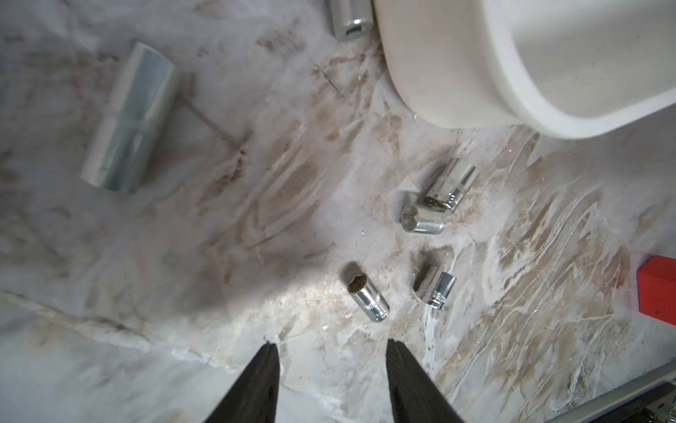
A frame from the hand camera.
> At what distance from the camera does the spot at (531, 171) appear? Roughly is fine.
16 cm
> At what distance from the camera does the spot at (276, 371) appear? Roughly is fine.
9 cm
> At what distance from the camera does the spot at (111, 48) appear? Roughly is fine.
9 cm
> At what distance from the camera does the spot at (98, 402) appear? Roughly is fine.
11 cm
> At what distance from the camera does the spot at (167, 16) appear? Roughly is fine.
9 cm
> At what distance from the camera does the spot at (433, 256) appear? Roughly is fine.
15 cm
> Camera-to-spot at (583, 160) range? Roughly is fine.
18 cm
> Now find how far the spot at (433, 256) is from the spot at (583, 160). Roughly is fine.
14 cm
